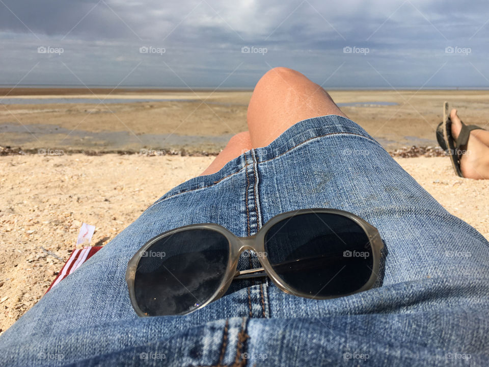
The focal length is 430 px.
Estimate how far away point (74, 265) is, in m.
0.467
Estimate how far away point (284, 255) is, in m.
0.228
